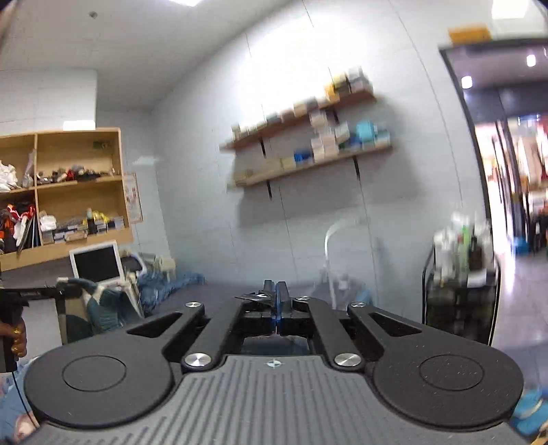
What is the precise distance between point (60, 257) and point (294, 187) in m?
1.646

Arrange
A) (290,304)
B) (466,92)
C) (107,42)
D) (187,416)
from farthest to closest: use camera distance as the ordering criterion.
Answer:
(107,42), (466,92), (290,304), (187,416)

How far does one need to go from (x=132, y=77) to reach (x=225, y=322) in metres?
2.866

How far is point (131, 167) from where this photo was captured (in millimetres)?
2514

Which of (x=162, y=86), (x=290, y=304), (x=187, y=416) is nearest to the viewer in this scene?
(x=187, y=416)

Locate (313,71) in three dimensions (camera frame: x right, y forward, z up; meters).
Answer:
(0.251, 1.467, 1.041)

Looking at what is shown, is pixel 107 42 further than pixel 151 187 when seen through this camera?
No

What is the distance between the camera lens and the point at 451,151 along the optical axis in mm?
1074

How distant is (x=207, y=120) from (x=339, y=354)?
7.930 ft

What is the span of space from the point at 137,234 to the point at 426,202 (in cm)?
266.0

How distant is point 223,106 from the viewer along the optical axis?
2.008 m

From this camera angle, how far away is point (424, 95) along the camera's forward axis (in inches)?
43.26

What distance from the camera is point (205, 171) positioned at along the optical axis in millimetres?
2256

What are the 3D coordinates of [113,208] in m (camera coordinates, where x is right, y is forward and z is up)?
(-1.232, 1.651, 0.135)

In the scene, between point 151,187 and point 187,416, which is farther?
point 151,187

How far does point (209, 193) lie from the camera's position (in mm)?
2260

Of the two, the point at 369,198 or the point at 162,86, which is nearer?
the point at 369,198

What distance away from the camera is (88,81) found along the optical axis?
1555mm

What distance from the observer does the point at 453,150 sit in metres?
1.067

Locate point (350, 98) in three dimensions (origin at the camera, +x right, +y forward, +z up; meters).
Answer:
(0.414, 1.247, 0.716)

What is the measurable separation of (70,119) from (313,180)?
6.697 ft

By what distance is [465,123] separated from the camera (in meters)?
0.992

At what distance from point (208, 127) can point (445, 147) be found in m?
1.923
